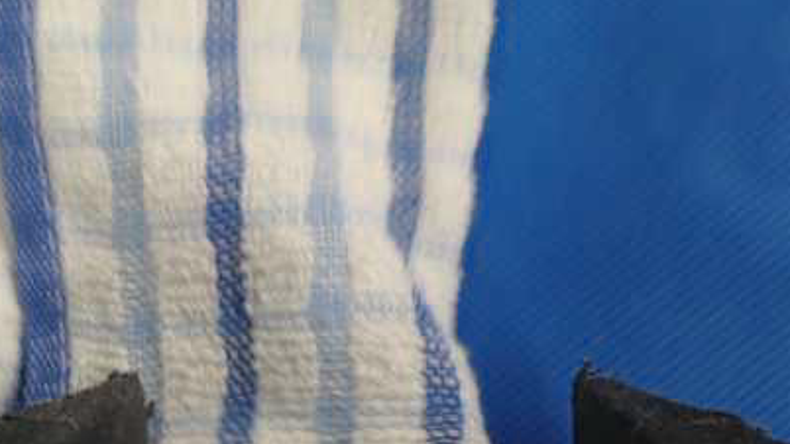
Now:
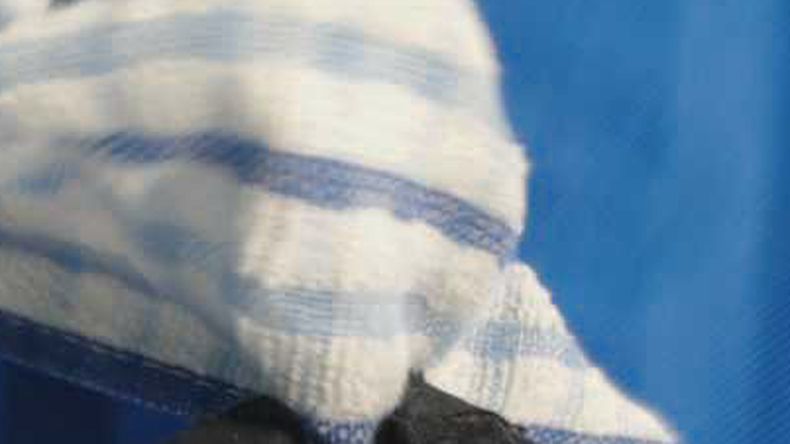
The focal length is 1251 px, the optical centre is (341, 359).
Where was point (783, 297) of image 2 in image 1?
out of view
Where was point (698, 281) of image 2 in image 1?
out of view
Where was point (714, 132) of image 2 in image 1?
out of view
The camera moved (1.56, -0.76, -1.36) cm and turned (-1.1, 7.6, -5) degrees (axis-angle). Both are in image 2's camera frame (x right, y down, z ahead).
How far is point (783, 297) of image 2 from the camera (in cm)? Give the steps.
Match in image 1: out of view, so can't triangulate
Depth ~ 18.1 cm
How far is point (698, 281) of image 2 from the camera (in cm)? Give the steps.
Match in image 1: out of view, so can't triangulate
Depth ~ 17.9 cm
